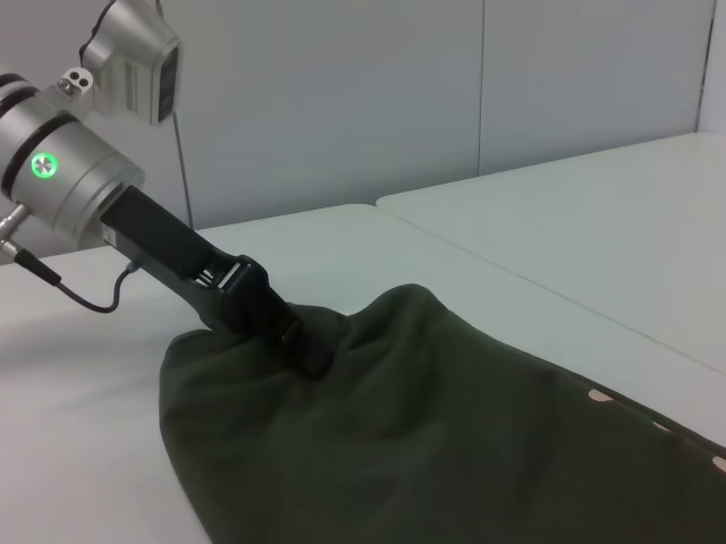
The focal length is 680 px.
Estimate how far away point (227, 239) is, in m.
0.72
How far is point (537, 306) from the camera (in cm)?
54.4
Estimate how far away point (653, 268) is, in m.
0.60
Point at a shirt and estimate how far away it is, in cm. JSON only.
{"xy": [454, 455], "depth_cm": 36.7}
